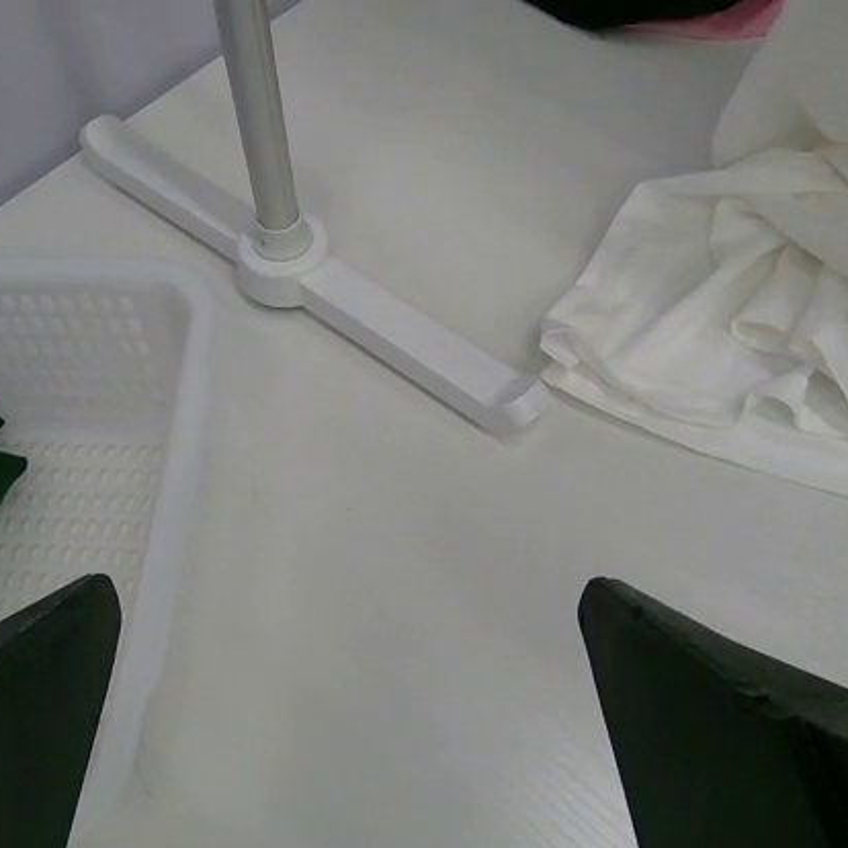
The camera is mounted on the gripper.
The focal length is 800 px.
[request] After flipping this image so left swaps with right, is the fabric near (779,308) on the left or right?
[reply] left
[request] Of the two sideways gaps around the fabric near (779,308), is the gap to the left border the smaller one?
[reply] no
